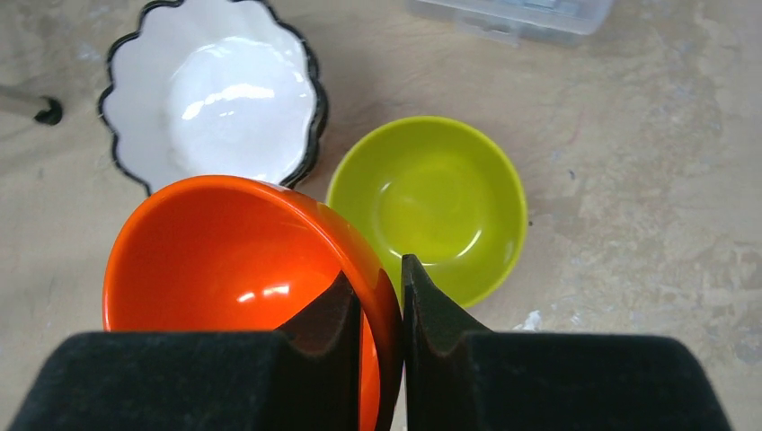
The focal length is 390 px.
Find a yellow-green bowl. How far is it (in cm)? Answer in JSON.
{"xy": [427, 190], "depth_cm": 26.3}
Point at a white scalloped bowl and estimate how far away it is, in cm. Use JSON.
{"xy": [215, 103], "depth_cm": 27.2}
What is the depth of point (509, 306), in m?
0.280
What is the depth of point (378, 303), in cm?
10.6
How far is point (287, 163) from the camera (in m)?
0.266
